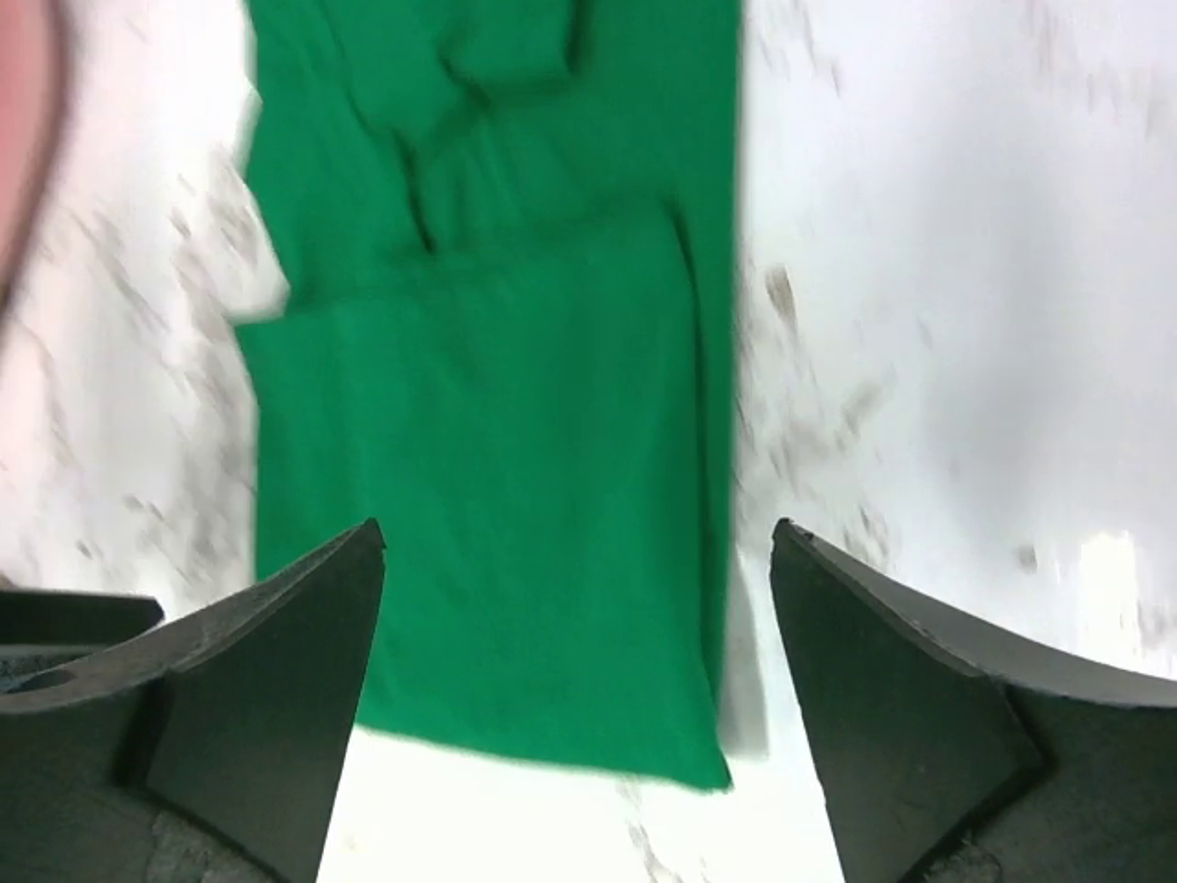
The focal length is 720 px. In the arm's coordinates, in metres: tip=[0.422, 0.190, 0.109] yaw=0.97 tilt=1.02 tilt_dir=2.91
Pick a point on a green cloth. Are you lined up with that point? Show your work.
Green cloth: pixel (434, 137)
Spot straight below the gripper: (712, 522)
Error right in the picture ≈ -0.102 m
Error up in the picture ≈ 0.142 m
Picture right, in the arm's axes = (cos(yaw), sin(yaw)) = (cos(0.97), sin(0.97)) = (0.565, 0.825)
Picture up, in the arm's axes = (-sin(yaw), cos(yaw)) = (-0.825, 0.565)
Move = error right × picture right + error up × picture up = -0.102 × (0.565, 0.825) + 0.142 × (-0.825, 0.565) = (-0.175, -0.004) m
New position = tip + move = (0.422, 0.190) + (-0.175, -0.004) = (0.247, 0.186) m
Length of the move = √((-0.175)² + (-0.004)²) = 0.175 m
Lined up (within 0.02 m)? 0.175 ≥ 0.02, so no
